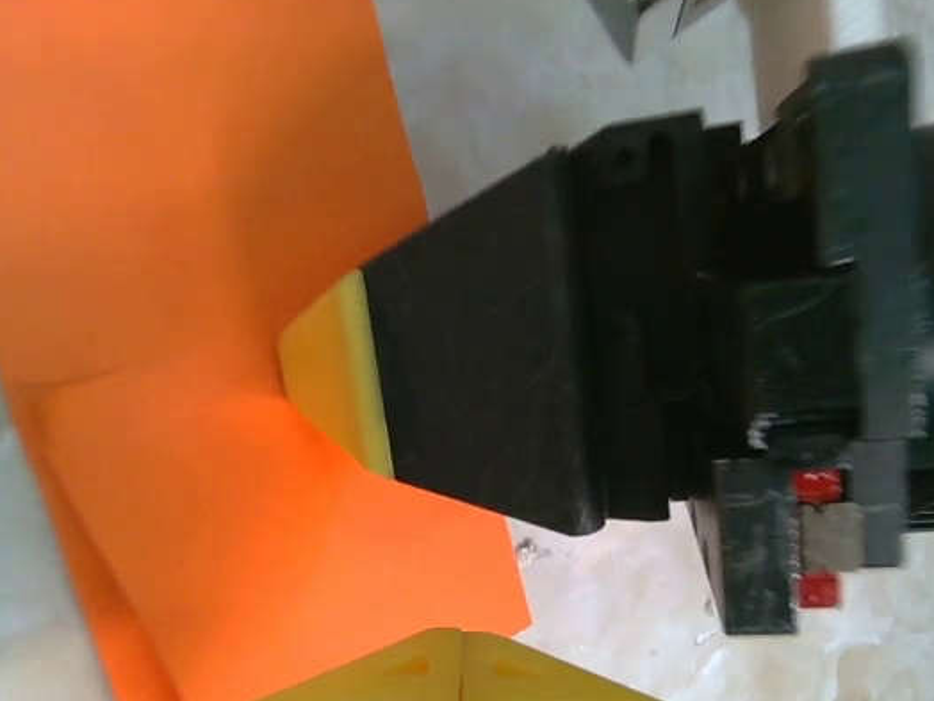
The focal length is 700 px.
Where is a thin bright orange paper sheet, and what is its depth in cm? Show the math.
Pixel: (166, 154)
Endpoints: (1, 381), (380, 249)
Size in the image = √((380 − 1)² + (381 − 249)²) = 401 px
Real size ≈ 8.0 cm
Distance = focal length × real size / size in the image = 700 × 8.0 / 401 = 14.0 cm
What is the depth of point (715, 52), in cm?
24.2
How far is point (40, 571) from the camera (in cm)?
12.0
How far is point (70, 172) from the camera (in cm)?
12.5
